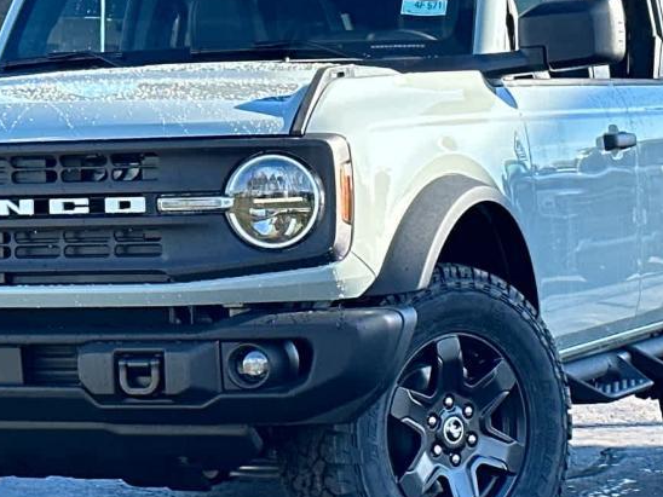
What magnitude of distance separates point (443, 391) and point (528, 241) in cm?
73

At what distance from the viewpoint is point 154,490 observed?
715cm

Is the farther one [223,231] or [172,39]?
[172,39]

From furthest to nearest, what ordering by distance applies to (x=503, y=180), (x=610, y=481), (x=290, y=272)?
1. (x=610, y=481)
2. (x=503, y=180)
3. (x=290, y=272)

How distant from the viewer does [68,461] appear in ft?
16.3

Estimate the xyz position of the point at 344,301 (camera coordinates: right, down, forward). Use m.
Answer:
(0.03, 0.13, 4.87)

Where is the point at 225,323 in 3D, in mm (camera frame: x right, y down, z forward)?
(-257, 182, 4687)

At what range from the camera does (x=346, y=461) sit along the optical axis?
4.88m

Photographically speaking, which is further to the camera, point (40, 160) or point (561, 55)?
point (561, 55)

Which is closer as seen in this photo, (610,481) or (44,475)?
(44,475)

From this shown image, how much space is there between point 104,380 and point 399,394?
0.86 metres

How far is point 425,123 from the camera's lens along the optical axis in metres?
5.22

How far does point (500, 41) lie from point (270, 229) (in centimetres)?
161

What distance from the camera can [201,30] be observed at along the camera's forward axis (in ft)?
20.6

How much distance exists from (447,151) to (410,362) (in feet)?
1.97

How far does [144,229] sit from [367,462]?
32.5 inches

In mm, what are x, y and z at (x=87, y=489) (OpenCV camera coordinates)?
(-905, 895, 7135)

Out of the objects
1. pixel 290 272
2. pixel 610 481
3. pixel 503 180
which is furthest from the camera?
pixel 610 481

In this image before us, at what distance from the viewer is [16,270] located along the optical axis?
4823 millimetres

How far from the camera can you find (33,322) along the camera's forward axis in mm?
4828

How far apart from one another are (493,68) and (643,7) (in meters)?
1.80

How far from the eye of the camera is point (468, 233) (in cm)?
575

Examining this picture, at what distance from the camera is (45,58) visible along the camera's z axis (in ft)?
20.9
